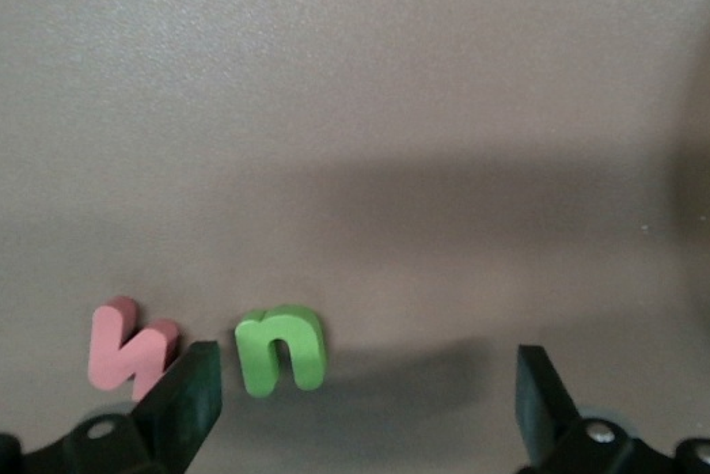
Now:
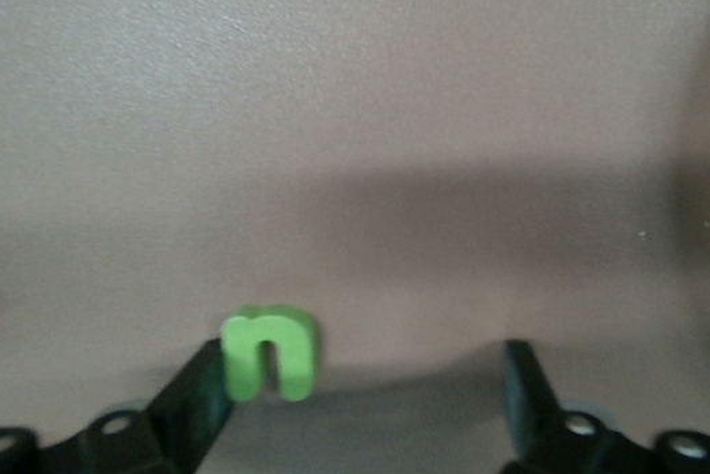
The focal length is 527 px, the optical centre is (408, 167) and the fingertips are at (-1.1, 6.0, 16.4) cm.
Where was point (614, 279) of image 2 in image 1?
[617, 268]
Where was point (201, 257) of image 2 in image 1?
[209, 253]
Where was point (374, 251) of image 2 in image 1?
[382, 242]
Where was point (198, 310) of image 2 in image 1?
[205, 306]
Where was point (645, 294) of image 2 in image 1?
[646, 282]
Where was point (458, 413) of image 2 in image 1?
[461, 395]
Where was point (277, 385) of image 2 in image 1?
[290, 378]
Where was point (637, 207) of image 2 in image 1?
[640, 202]
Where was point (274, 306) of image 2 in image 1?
[282, 300]
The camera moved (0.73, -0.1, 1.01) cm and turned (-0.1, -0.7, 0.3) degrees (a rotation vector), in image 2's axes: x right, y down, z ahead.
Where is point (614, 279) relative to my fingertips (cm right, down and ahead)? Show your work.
In image 1: (617, 268)
Lens distortion: small, but the shift is too small to rely on once the turn is undone
Depth ≈ 14.6 cm
Right of the camera = (x - centre x) * depth / focal length = (614 - 408) * 14.6 / 527 = 5.7 cm
Down from the camera = (y - centre y) * depth / focal length = (279 - 167) * 14.6 / 527 = 3.1 cm
From the fingertips = (right, down, depth) - fingertips = (5.7, 3.1, 14.6) - (-1.1, 6.0, 16.4) = (6.8, -2.9, -1.8) cm
Between the fingers? no
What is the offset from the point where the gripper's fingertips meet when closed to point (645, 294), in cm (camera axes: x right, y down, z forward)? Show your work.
In image 1: (646, 282)
Lens distortion: small, but the shift is too small to rely on once the turn is undone
Depth ≈ 14.7 cm
Right of the camera = (x - centre x) * depth / focal length = (645 - 408) * 14.7 / 527 = 6.6 cm
Down from the camera = (y - centre y) * depth / focal length = (294 - 167) * 14.7 / 527 = 3.5 cm
From the fingertips = (right, down, depth) - fingertips = (6.6, 3.5, 14.7) - (-1.1, 6.0, 16.4) = (7.7, -2.5, -1.7) cm
Between the fingers? no
